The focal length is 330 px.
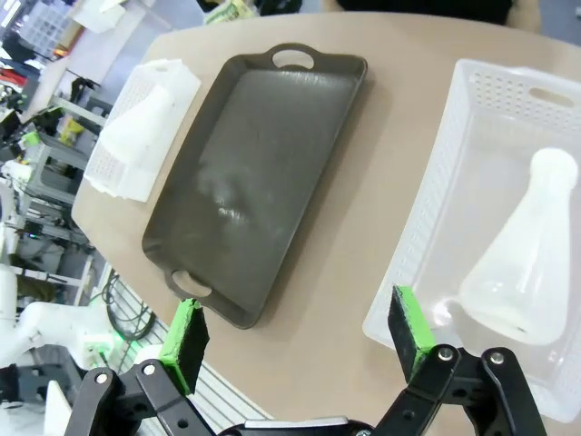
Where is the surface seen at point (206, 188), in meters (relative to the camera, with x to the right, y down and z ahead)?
(-0.151, -0.062, 0.547)

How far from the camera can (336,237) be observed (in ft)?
1.350

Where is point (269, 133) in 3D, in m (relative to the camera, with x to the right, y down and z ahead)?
(-0.042, -0.147, 0.514)

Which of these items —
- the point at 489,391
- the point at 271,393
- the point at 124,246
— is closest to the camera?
the point at 489,391

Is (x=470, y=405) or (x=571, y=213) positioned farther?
(x=571, y=213)

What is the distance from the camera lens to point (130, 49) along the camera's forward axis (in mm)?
2832

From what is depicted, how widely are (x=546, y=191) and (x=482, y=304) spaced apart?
0.138m

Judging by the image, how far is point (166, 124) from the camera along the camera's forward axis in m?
0.605

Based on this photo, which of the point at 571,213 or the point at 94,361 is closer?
the point at 571,213

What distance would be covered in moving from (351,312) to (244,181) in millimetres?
263

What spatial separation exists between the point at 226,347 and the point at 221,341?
0.013 meters

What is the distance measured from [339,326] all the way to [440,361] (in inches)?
11.87

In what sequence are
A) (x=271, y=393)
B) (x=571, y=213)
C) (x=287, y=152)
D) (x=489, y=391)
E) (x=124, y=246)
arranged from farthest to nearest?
(x=124, y=246) → (x=287, y=152) → (x=271, y=393) → (x=571, y=213) → (x=489, y=391)

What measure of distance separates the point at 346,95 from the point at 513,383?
17.86 inches

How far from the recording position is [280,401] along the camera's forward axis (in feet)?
1.236

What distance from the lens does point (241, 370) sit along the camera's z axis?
421mm

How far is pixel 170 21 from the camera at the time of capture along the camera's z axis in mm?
2621

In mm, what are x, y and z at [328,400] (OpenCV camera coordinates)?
(39, 207, 350)

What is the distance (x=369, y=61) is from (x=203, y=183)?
13.47 inches

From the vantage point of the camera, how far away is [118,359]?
74.0cm

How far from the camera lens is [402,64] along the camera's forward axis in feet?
1.418

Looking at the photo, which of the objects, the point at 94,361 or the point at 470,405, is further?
the point at 94,361

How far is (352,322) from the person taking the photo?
14.56 inches
